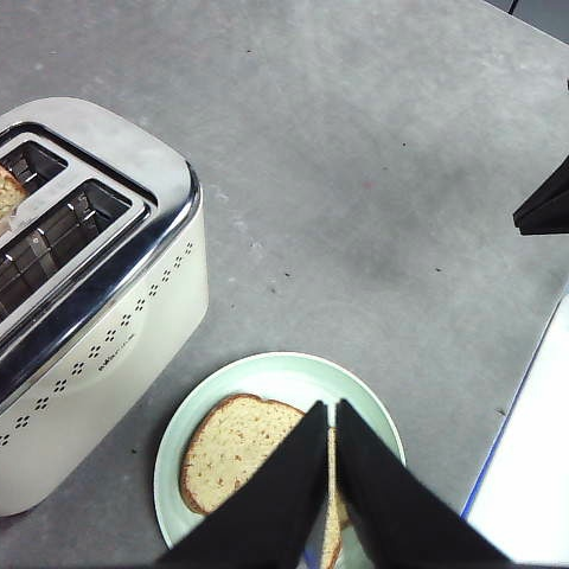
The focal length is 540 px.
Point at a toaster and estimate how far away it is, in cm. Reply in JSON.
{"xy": [75, 343], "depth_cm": 30.7}
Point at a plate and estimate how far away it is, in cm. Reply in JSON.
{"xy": [287, 368], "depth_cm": 50.0}
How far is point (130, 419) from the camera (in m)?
0.46
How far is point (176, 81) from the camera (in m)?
0.68
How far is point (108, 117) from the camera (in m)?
0.38
